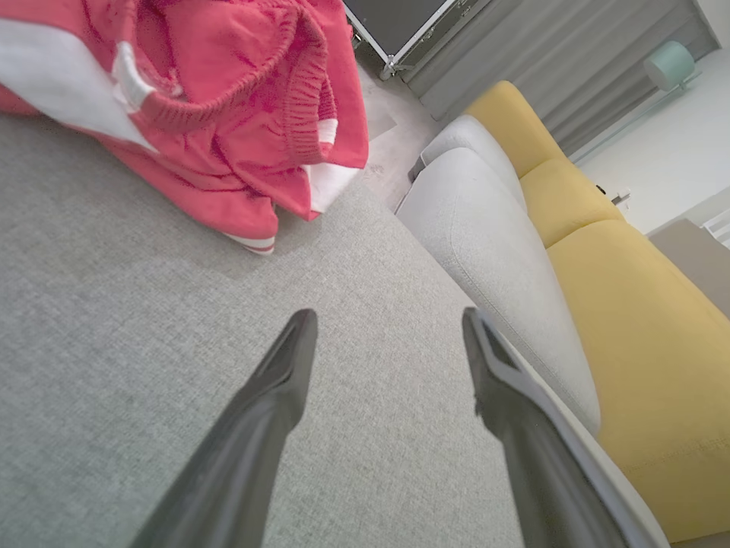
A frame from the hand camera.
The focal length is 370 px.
**When you look at this picture and think about how far things are from the camera, which would you say is nearer, point (371, 447) or point (546, 54)?**
Point (371, 447).

**Quick one: depth of point (353, 393)?**
21.6 cm.

**As seen in the photo, which lies farther from the camera: point (487, 85) or point (236, 139)?**
Point (487, 85).

